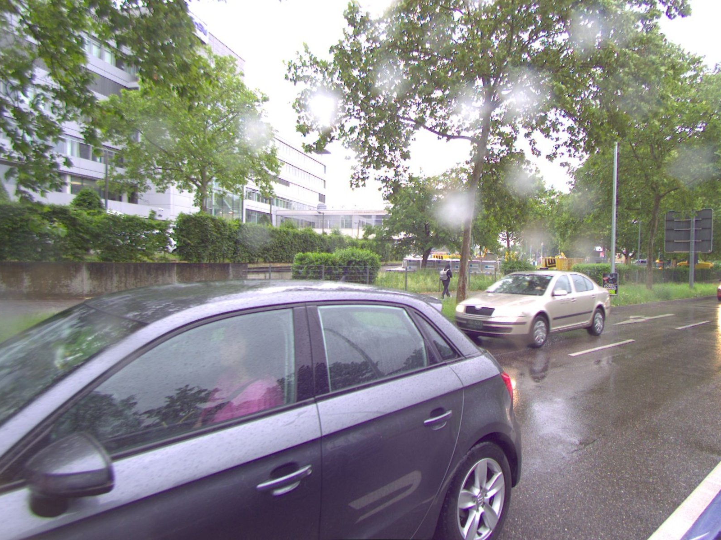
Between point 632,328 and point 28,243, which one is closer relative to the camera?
point 632,328

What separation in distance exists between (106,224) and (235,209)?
171 feet

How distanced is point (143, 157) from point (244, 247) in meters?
11.9

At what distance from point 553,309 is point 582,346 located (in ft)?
2.81

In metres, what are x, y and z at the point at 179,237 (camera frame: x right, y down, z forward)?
(-6.88, -1.20, 17.44)

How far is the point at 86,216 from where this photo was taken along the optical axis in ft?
58.9

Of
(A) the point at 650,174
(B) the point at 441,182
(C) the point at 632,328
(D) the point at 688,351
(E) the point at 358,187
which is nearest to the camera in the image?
(D) the point at 688,351

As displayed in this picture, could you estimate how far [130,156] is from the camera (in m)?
31.6

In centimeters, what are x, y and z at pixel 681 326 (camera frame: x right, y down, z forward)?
(822, 141, 1110)

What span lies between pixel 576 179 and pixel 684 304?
8318mm

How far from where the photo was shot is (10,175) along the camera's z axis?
8.03m

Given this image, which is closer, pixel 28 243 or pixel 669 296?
pixel 28 243

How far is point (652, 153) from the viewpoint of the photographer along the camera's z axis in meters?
21.3

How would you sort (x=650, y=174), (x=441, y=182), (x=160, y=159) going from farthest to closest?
(x=441, y=182), (x=160, y=159), (x=650, y=174)

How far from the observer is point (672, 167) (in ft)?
68.7

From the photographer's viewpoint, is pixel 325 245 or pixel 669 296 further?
pixel 325 245

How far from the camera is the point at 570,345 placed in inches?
338

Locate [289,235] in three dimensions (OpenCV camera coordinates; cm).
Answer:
(-395, -187, 2514)

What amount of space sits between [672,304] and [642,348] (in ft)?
48.5

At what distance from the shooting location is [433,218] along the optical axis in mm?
33880

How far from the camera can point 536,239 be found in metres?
49.2

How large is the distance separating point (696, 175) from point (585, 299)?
16585 mm

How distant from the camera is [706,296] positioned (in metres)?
22.7
